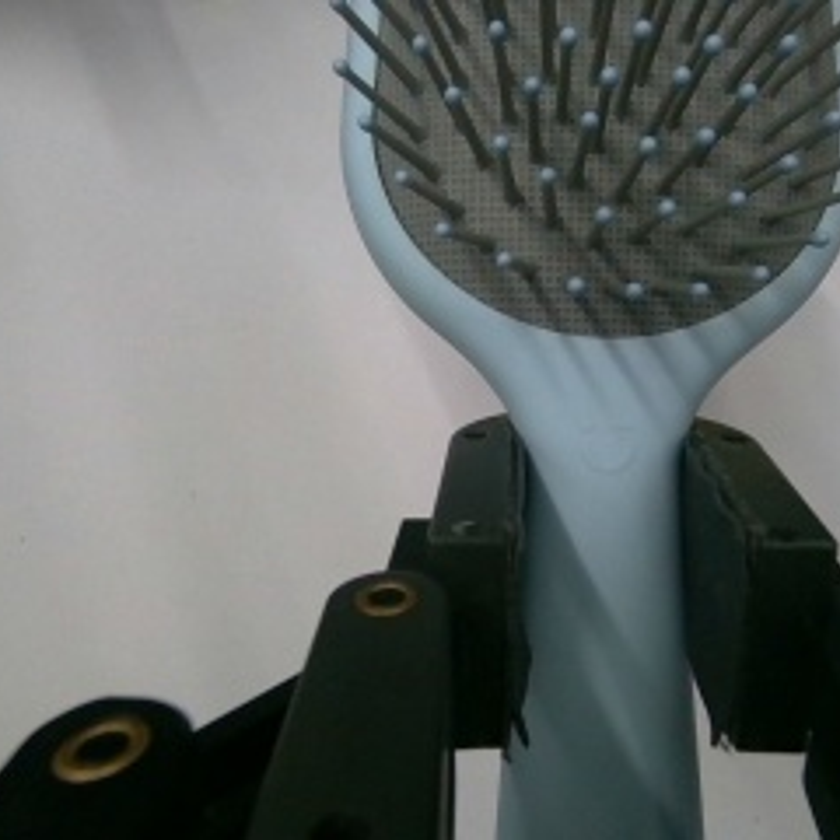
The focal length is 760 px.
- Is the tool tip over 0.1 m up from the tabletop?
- yes
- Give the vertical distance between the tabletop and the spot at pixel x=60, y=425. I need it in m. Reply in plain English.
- The spot at pixel x=60, y=425 is 0.000 m above the tabletop.
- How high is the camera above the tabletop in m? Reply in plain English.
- The lens's height over the tabletop is 0.278 m.
